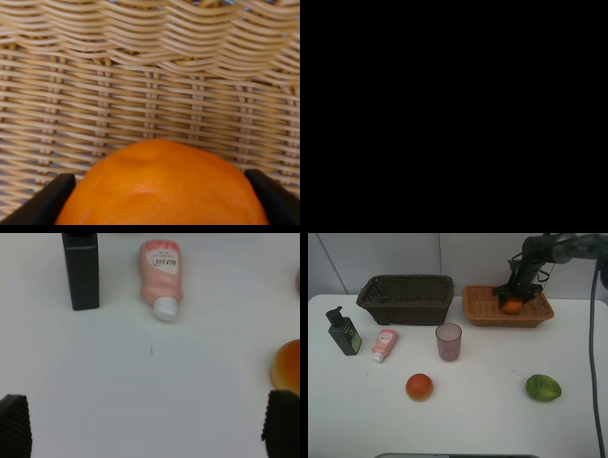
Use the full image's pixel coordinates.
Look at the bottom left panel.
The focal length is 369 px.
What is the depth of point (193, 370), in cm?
41.1
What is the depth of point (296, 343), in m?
0.385
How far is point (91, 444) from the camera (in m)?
0.357
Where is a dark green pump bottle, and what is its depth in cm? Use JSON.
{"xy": [80, 257], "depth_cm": 37.5}
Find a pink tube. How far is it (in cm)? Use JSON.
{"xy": [161, 277], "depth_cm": 44.5}
